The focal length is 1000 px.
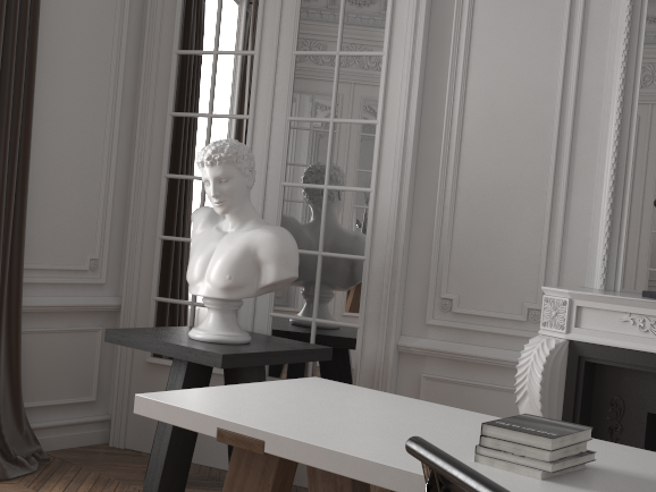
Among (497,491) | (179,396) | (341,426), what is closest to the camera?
(497,491)

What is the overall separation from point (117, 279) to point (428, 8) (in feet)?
7.26

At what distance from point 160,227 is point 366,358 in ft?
4.38

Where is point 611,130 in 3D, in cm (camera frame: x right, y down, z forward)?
(123, -50, 450)

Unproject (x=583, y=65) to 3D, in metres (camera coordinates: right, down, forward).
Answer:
(1.14, -0.81, 4.61)

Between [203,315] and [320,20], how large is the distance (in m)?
1.63

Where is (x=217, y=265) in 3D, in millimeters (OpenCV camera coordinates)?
(-492, 88, 4433)

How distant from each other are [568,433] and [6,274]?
3057mm

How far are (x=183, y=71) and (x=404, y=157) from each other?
134cm

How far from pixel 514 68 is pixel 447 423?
2.17 metres

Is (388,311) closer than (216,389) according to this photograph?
No

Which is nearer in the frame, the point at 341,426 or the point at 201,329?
the point at 341,426

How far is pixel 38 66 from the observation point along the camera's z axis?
16.3 feet

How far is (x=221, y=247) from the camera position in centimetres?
448

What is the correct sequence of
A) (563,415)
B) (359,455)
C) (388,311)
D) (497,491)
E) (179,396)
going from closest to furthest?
1. (497,491)
2. (359,455)
3. (179,396)
4. (563,415)
5. (388,311)

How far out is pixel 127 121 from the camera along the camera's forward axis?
5460 mm

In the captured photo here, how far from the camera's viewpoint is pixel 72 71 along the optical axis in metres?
5.14

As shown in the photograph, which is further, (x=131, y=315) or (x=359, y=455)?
(x=131, y=315)

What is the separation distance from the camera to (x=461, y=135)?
4.81 meters

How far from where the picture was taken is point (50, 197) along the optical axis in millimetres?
5097

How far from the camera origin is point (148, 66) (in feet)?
17.7

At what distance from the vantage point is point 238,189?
4.47 meters

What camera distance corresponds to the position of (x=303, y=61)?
199 inches
